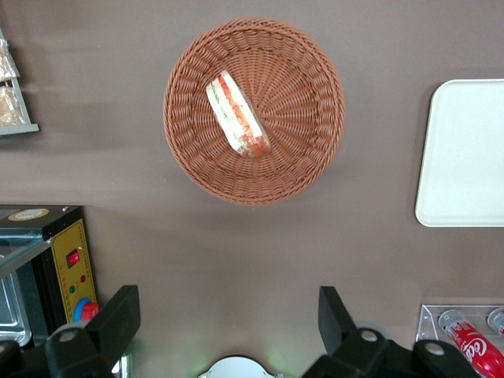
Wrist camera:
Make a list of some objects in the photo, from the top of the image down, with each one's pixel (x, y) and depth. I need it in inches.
1. brown wicker basket: [293, 87], 20.3 in
2. gray rack: [29, 127], 21.1 in
3. wrapped sandwich: [243, 131], 17.1 in
4. white tray: [461, 180], 22.1 in
5. red soda can: [483, 356], 21.0 in

